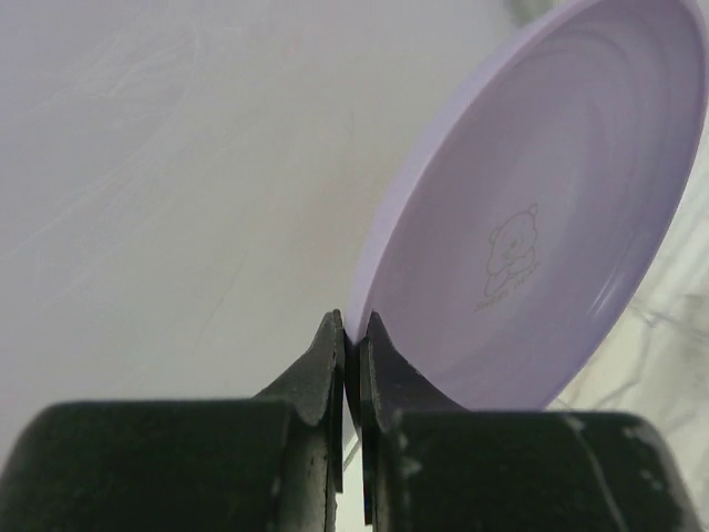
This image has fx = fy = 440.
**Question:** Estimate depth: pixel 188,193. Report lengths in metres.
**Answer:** 0.328

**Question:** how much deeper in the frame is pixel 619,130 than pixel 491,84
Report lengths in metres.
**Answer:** 0.076

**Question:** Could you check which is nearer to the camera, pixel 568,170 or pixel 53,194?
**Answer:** pixel 568,170

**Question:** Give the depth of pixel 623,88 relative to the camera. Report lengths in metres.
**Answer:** 0.161

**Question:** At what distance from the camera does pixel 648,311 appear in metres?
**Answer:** 0.347

